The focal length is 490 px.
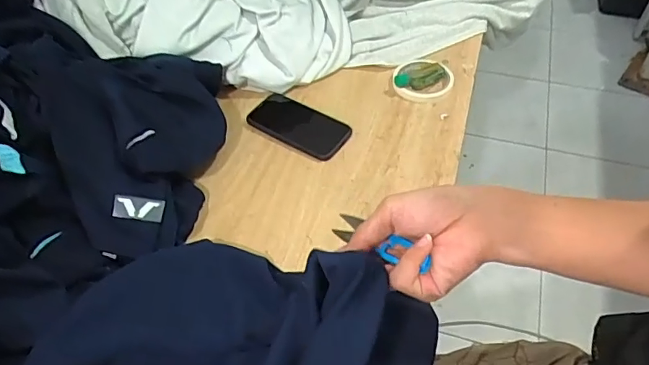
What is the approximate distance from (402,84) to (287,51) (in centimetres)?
19.1

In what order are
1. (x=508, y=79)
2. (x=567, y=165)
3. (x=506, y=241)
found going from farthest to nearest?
1. (x=508, y=79)
2. (x=567, y=165)
3. (x=506, y=241)

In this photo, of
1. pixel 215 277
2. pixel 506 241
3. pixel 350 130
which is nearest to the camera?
pixel 506 241

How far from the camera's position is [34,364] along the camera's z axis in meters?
0.446

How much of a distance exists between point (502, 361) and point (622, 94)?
2.020m

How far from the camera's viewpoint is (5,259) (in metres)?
0.455

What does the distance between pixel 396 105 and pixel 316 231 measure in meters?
0.267

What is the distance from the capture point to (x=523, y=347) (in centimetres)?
52.7

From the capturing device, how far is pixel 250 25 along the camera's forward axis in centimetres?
77.8

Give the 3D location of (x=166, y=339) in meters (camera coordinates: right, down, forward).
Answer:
(-0.163, 0.162, 0.505)

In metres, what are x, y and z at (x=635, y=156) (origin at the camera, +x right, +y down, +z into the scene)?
(1.152, -0.098, 1.814)

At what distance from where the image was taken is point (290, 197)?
66.4 centimetres

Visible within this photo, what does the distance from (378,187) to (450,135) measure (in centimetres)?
13.9

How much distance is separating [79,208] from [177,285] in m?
0.147

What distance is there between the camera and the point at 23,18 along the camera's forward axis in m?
0.737

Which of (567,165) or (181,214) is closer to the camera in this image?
(181,214)

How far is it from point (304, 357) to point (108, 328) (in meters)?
0.259

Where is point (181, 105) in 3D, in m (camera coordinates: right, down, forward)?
(-0.189, -0.102, 0.648)

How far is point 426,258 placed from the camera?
0.395 m

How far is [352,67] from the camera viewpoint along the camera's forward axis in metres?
0.830

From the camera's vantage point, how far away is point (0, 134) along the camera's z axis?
0.520 meters

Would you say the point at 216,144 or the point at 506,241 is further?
the point at 216,144

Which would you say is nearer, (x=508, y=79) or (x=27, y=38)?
(x=27, y=38)
